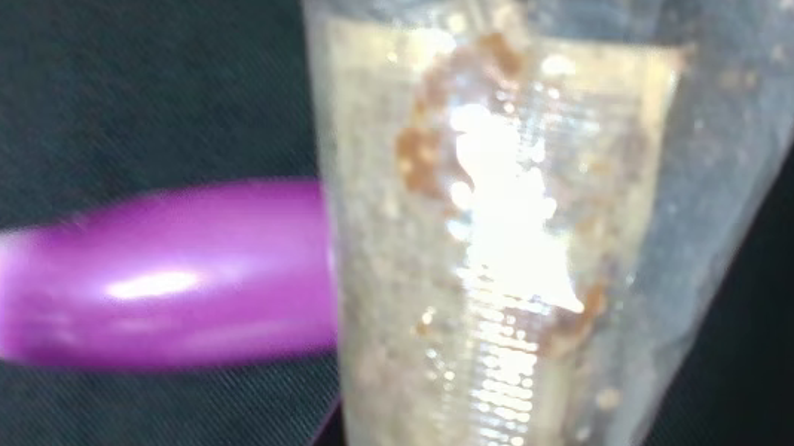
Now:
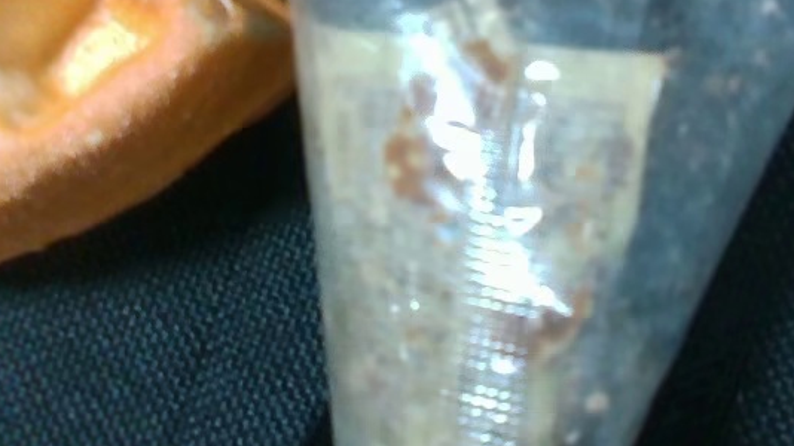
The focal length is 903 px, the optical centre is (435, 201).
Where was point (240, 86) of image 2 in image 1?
out of view
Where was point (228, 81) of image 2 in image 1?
out of view
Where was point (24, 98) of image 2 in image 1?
out of view
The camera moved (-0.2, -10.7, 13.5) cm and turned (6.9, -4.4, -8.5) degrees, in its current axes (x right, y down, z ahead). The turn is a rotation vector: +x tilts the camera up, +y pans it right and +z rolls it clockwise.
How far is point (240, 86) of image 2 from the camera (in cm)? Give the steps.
Match in image 1: out of view, so can't triangulate
Estimated depth ~ 11.0 cm
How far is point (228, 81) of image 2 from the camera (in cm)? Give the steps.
Match in image 1: out of view, so can't triangulate
Estimated depth ~ 10.7 cm
